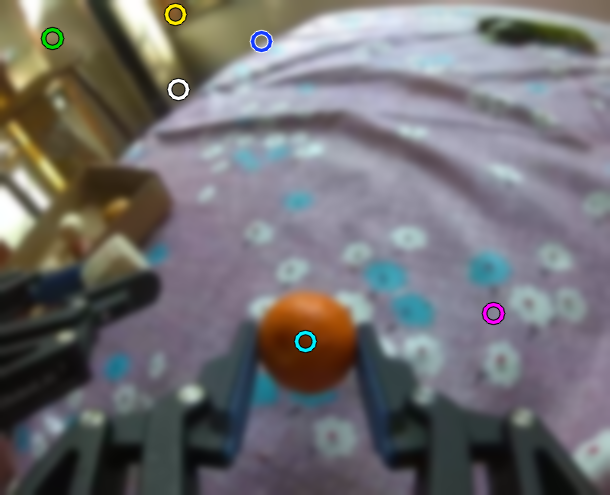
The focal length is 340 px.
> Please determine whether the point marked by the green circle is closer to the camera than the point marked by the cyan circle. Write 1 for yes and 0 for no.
0
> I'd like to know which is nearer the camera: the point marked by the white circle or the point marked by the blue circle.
the point marked by the blue circle
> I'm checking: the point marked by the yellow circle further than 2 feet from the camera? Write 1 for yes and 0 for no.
1
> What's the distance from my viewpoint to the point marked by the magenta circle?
0.5 feet
